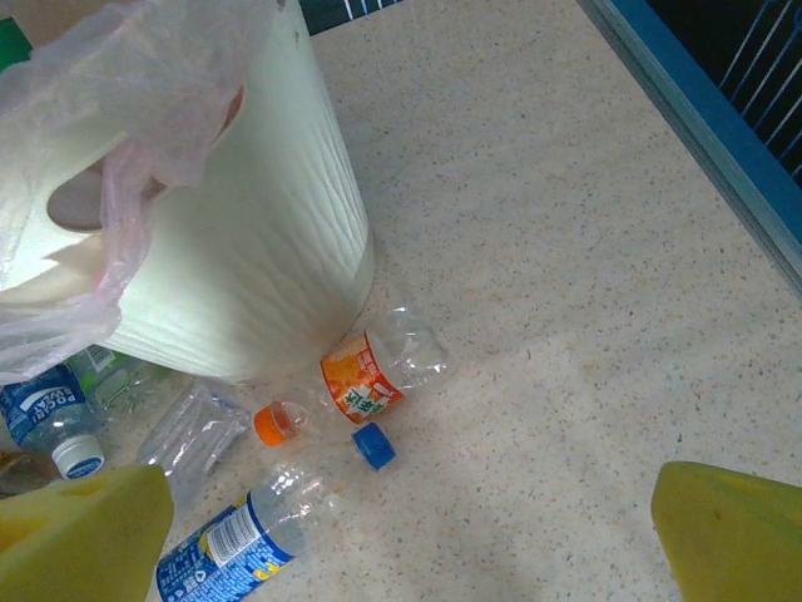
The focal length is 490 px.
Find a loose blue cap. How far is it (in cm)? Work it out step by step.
Position in the image: (372, 445)
Edges: (362, 428), (386, 464)
Size in pixels = √((386 − 362)² + (464 − 428)²) = 43 px
Physical size ≈ 3.0 cm
Depth = focal length × physical size ÷ size in pixels = 490 × 3.0 ÷ 43 = 34.2 cm
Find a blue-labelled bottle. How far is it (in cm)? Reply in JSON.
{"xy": [232, 539], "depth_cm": 31.5}
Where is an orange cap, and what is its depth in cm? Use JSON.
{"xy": [272, 423], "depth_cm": 37.0}
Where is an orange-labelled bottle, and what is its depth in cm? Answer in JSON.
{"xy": [376, 370], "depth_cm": 34.4}
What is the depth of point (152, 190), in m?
0.185
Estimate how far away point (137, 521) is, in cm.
8.3
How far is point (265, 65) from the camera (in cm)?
19.2
